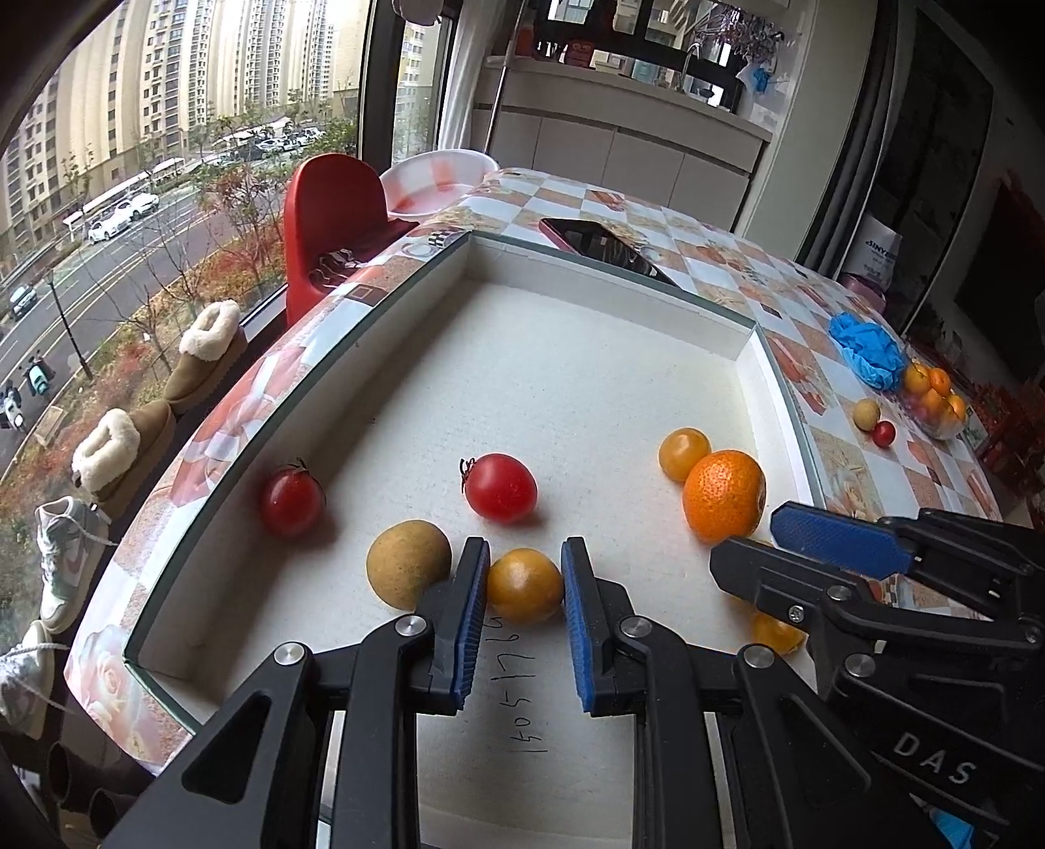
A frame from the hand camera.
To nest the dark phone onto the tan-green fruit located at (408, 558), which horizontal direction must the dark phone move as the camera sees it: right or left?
left
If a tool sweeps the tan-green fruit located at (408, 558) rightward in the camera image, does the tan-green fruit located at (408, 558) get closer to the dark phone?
yes
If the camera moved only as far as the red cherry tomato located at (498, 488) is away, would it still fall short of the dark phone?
yes
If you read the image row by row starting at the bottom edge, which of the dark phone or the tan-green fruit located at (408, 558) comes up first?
the tan-green fruit
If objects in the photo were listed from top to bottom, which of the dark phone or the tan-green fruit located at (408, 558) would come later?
the tan-green fruit
